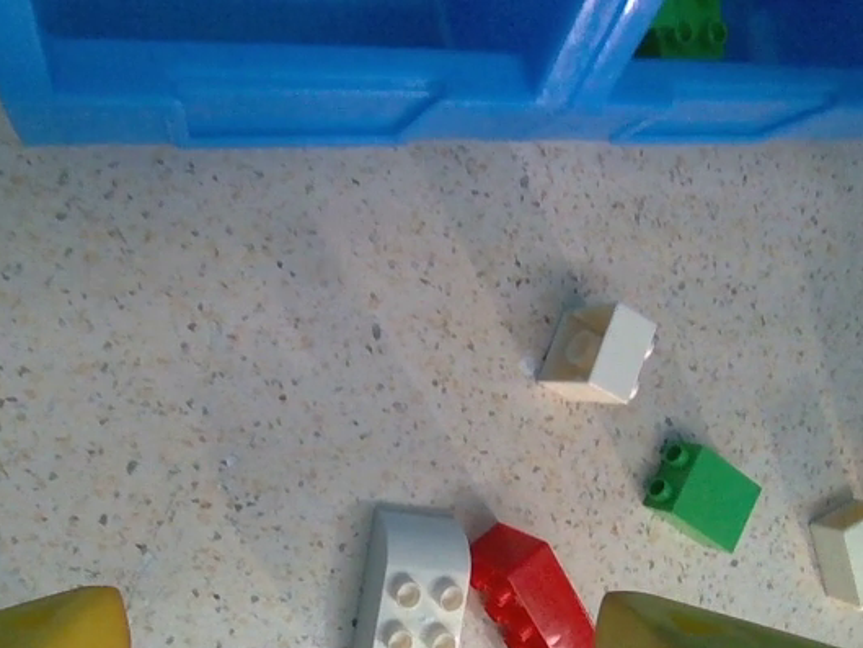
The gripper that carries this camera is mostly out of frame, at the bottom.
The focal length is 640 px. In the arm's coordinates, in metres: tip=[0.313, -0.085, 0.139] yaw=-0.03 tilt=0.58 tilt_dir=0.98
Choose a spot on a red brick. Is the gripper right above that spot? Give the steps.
Red brick: at (534, 614)
Going straight down, the gripper lands at: (236, 496)
Gap right in the image: about 0.095 m
Gap up in the image: about -0.040 m
Image right, in the arm's axes = (cos(yaw), sin(yaw)) = (cos(-0.03), sin(-0.03)) = (1.000, -0.030)
Image up, in the arm's axes = (-sin(yaw), cos(yaw)) = (0.030, 1.000)
Move = gap right * image right + gap up * image up = 0.095 * (1.000, -0.030) + (-0.040) * (0.030, 1.000) = (0.094, -0.043) m
Goal = tip + move = (0.313, -0.085) + (0.094, -0.043) = (0.407, -0.128) m
Length of the move = sqrt(0.094^2 + (-0.043)^2) = 0.103 m
Lined up (within 0.02 m)? 0.103 >= 0.02, so no
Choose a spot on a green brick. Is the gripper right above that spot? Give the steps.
Green brick: at (702, 495)
Going straight down, the gripper lands at: (236, 496)
Gap right in the image: about 0.184 m
Gap up in the image: about -0.006 m
Image right, in the arm's axes = (cos(yaw), sin(yaw)) = (cos(-0.03), sin(-0.03)) = (1.000, -0.030)
Image up, in the arm's axes = (-sin(yaw), cos(yaw)) = (0.030, 1.000)
Move = gap right * image right + gap up * image up = 0.184 * (1.000, -0.030) + (-0.006) * (0.030, 1.000) = (0.184, -0.012) m
Goal = tip + move = (0.313, -0.085) + (0.184, -0.012) = (0.497, -0.097) m
Length of the move = sqrt(0.184^2 + (-0.012)^2) = 0.184 m
Lined up (within 0.02 m)? 0.184 >= 0.02, so no
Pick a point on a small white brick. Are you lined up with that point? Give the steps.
Small white brick: at (597, 353)
Going straight down, the gripper lands at: (236, 496)
Gap right in the image: about 0.120 m
Gap up in the image: about 0.049 m
Image right, in the arm's axes = (cos(yaw), sin(yaw)) = (cos(-0.03), sin(-0.03)) = (1.000, -0.030)
Image up, in the arm's axes = (-sin(yaw), cos(yaw)) = (0.030, 1.000)
Move = gap right * image right + gap up * image up = 0.120 * (1.000, -0.030) + 0.049 * (0.030, 1.000) = (0.121, 0.045) m
Goal = tip + move = (0.313, -0.085) + (0.121, 0.045) = (0.434, -0.040) m
Length of the move = sqrt(0.121^2 + 0.045^2) = 0.129 m
Lined up (within 0.02 m)? 0.129 >= 0.02, so no
